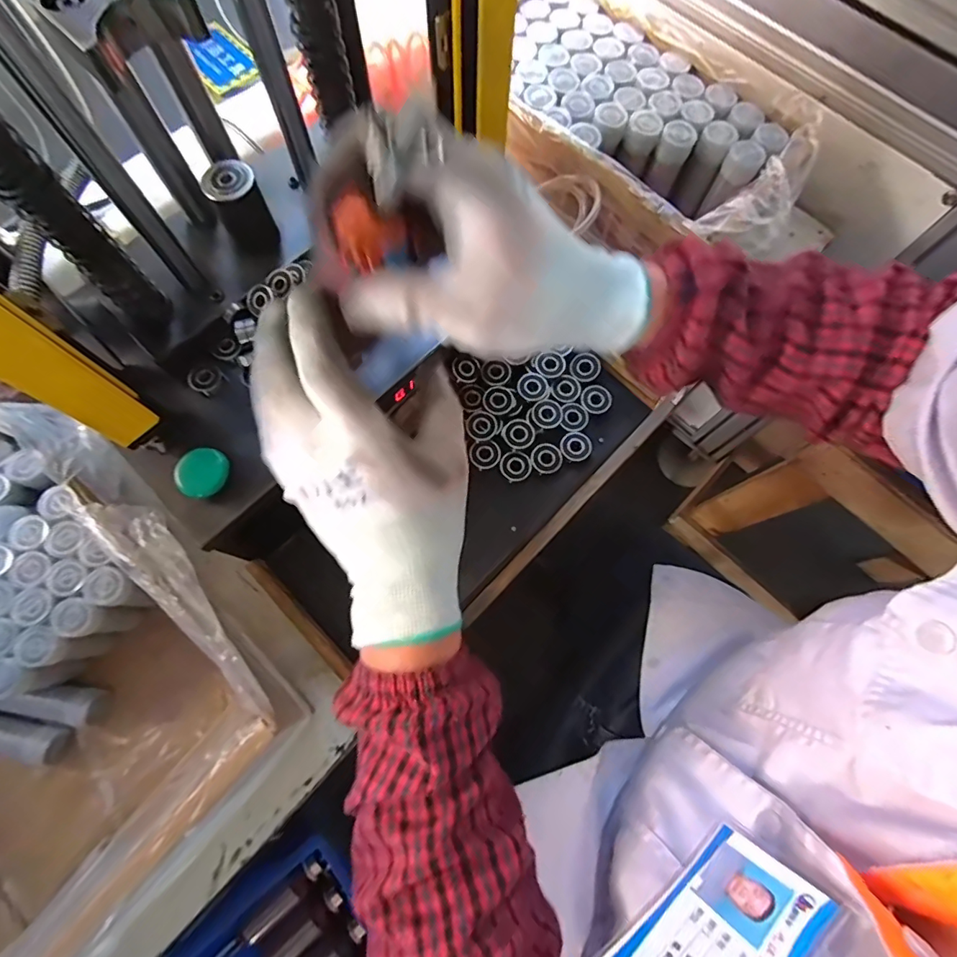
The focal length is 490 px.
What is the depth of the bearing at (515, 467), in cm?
49.4
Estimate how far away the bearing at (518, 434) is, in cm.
49.4
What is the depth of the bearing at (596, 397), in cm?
51.1
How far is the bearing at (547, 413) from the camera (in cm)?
50.2
